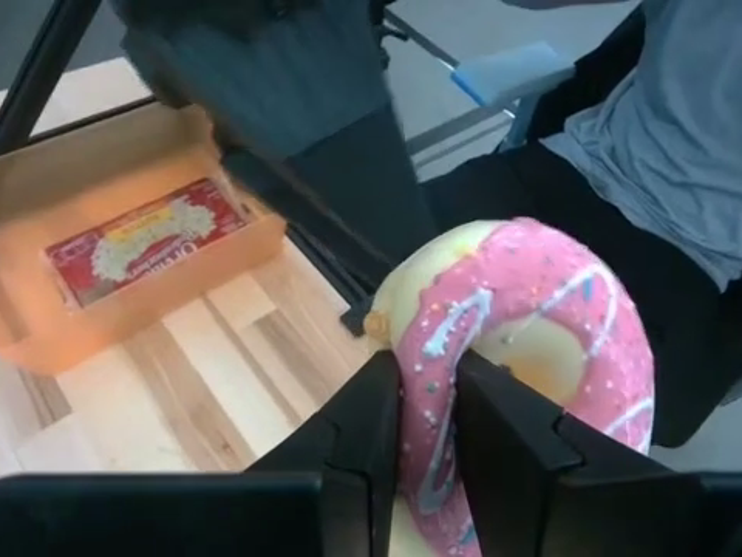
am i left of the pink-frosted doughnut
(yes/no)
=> Yes.
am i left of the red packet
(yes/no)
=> No.
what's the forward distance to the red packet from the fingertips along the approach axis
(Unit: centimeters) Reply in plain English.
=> The remaining forward travel before the fingers are even with the red packet is 34.8 cm.
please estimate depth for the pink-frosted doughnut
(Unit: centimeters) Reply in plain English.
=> The camera is separated from the pink-frosted doughnut by 10.3 cm.
